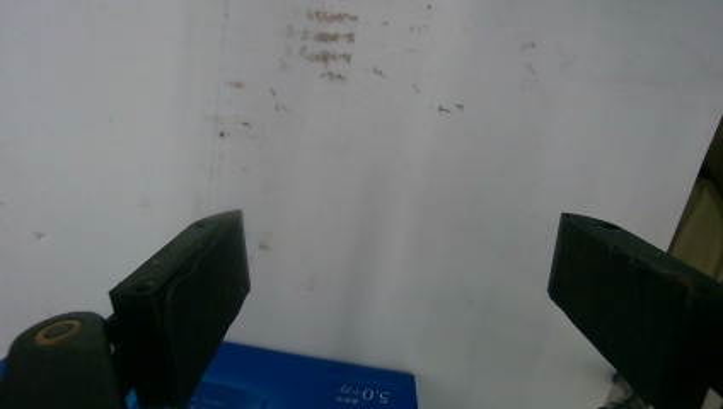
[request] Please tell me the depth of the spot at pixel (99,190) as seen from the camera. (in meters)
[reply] 0.243 m
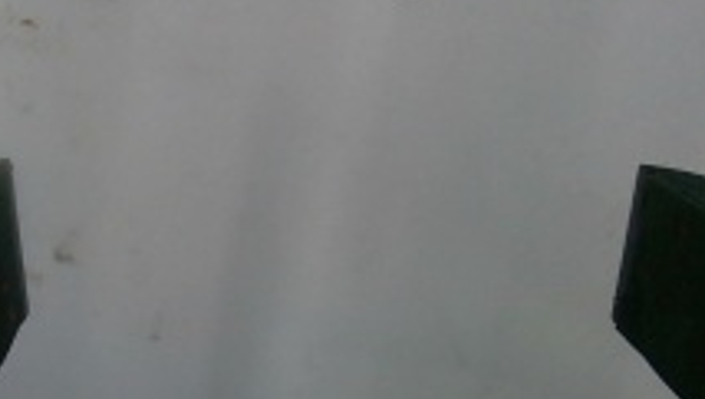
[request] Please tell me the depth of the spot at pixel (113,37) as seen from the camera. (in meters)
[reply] 0.219 m
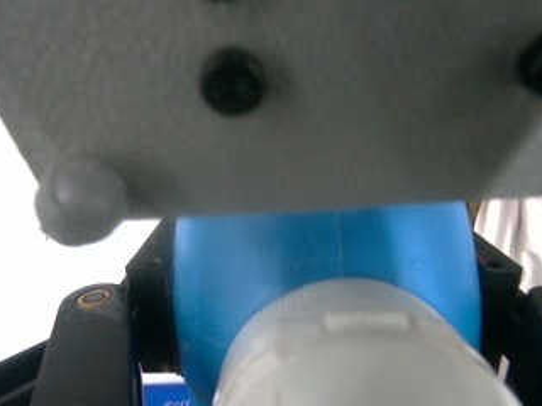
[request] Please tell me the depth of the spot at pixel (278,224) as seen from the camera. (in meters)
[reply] 0.066 m
